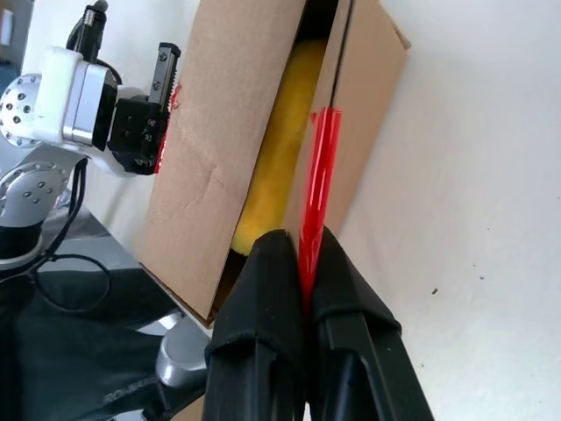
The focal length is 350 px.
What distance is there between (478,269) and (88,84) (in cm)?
22.6

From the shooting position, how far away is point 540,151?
0.161 metres

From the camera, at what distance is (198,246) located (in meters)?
0.143

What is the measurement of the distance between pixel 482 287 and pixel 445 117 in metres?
0.092

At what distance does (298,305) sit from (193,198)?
9.2cm

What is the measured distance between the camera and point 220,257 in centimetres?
13.6

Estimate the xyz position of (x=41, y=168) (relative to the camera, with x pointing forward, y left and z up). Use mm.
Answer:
(268, 182, 30)

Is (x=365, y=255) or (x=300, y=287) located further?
(x=365, y=255)

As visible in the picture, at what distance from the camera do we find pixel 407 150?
19.6cm

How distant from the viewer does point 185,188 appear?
0.477 ft

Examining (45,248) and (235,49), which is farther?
(45,248)

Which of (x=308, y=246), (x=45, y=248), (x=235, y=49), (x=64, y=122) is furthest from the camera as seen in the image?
(x=45, y=248)

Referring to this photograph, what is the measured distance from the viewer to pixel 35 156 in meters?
0.260

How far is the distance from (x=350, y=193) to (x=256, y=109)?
0.096 meters

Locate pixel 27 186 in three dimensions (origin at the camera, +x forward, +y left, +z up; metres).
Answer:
(0.272, 0.197, 0.017)

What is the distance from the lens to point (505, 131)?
169 millimetres

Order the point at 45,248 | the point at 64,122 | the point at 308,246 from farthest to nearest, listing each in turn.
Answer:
the point at 45,248, the point at 64,122, the point at 308,246

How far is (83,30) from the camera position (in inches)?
7.28

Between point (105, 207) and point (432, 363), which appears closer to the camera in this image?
point (432, 363)

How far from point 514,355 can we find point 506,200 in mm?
77

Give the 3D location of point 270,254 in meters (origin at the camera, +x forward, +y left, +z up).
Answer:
(0.071, 0.001, -0.010)

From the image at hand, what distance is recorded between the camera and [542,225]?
0.161 meters

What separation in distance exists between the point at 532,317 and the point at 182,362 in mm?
421
